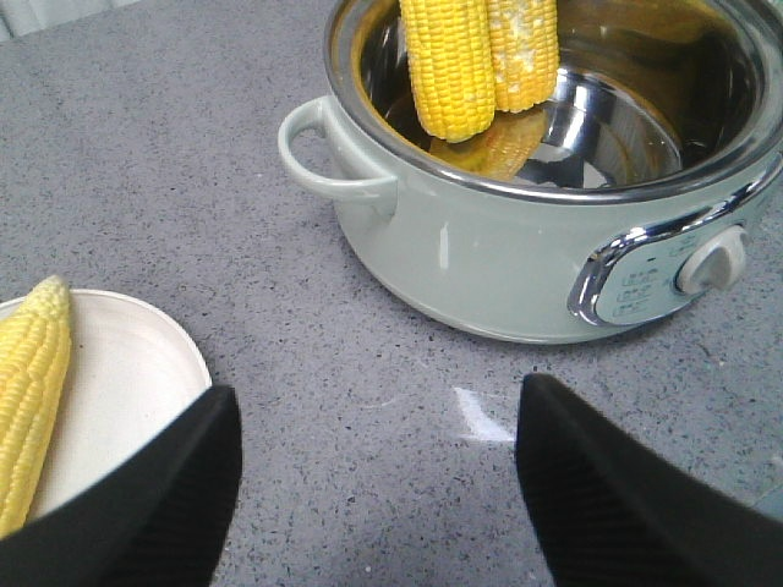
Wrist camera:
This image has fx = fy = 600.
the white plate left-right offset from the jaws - 13.4 centimeters left.
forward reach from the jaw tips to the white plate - 20.3 centimeters.
